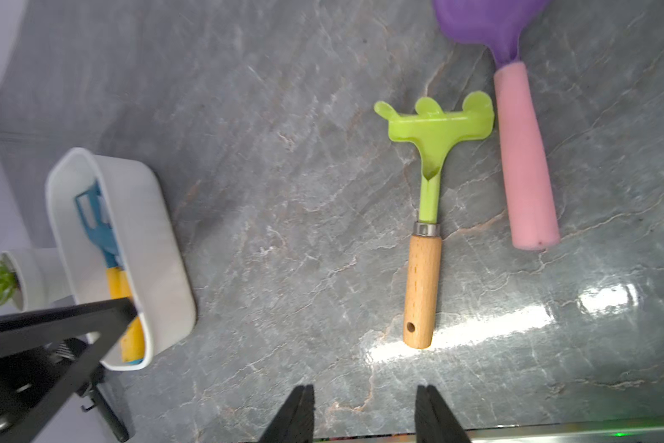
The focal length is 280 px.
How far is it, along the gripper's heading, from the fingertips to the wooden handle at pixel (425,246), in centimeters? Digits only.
11.5

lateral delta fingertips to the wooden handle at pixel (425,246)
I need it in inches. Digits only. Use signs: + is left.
-1.7

